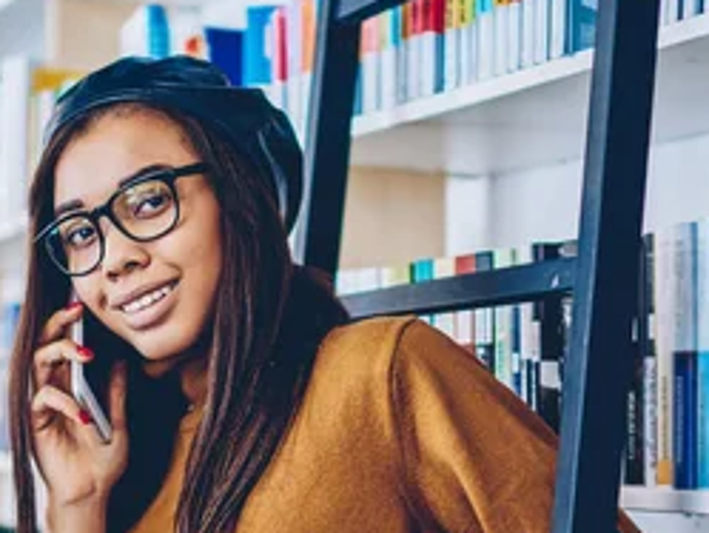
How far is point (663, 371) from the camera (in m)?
1.491
